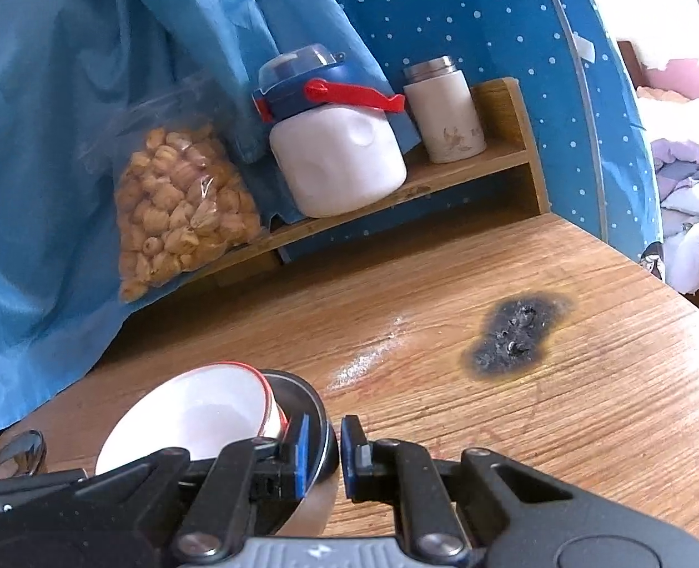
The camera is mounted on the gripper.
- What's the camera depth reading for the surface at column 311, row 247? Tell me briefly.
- It's roughly 0.532 metres from the lens.
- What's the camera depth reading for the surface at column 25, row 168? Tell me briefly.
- It's roughly 0.359 metres from the lens.
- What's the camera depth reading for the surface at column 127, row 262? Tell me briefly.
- It's roughly 0.374 metres from the lens.
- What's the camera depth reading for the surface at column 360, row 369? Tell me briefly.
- It's roughly 0.262 metres from the lens.
